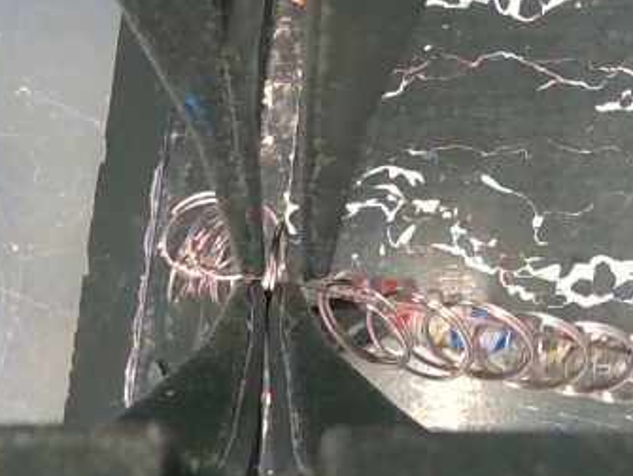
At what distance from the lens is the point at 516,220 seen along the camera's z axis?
0.399 metres

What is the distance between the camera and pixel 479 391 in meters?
0.396

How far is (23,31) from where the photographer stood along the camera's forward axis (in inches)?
22.85

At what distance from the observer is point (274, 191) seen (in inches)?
18.47

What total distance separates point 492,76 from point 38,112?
1.130ft

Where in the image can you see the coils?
(522, 348)

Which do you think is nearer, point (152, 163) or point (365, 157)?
point (365, 157)

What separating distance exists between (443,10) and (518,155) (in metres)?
0.099

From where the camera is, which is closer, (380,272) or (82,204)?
(380,272)

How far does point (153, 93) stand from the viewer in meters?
0.513

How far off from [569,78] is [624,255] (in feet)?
0.321

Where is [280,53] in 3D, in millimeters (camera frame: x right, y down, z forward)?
(-24, -121, 482)

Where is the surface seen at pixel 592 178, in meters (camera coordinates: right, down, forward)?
(0.141, -0.031, 0.386)

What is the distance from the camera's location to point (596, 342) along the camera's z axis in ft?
1.229

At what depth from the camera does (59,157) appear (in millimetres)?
543

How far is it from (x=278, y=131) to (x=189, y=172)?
6.8 centimetres

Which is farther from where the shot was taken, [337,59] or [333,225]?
[333,225]

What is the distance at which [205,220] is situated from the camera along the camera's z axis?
0.477m
